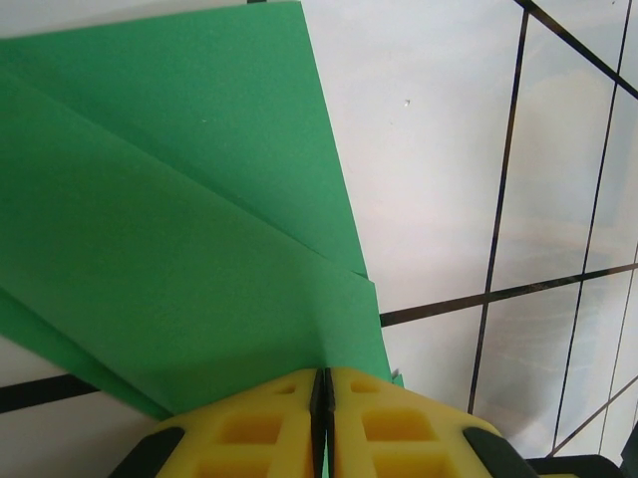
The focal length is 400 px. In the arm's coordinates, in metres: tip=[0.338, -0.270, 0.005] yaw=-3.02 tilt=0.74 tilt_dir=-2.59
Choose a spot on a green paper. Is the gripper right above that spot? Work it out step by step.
Green paper: at (197, 303)
Spot straight below the gripper: (320, 382)
Error right in the picture ≈ -0.029 m
Error up in the picture ≈ 0.027 m
Picture right, in the arm's axes = (cos(yaw), sin(yaw)) = (cos(-3.02), sin(-3.02)) = (-0.993, -0.121)
Picture up, in the arm's axes = (-sin(yaw), cos(yaw)) = (0.121, -0.993)
Move = error right · picture right + error up · picture up = -0.029 · (-0.993, -0.121) + 0.027 · (0.121, -0.993) = (0.032, -0.023) m
Goal = tip + move = (0.338, -0.270) + (0.032, -0.023) = (0.370, -0.293) m
Length of the move = √(0.032² + (-0.023)²) = 0.039 m
Lined up (within 0.02 m)? 0.039 ≥ 0.02, so no
